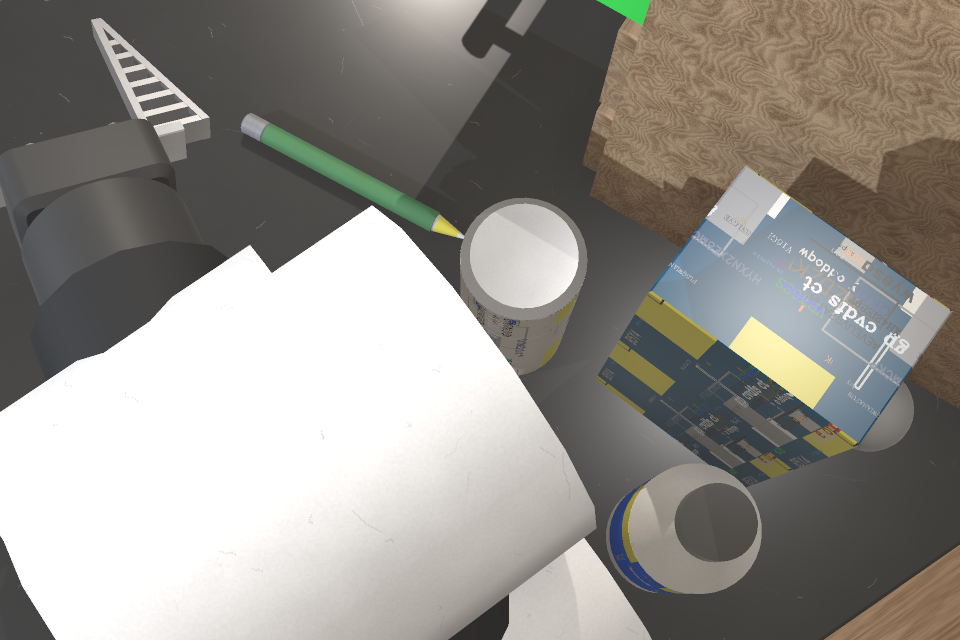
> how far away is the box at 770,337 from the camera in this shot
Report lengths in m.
0.420 meters
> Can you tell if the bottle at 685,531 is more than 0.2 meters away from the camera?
yes
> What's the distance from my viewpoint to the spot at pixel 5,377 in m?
0.596 meters
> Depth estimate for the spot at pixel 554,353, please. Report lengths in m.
0.596 meters
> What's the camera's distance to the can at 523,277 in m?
0.472 meters
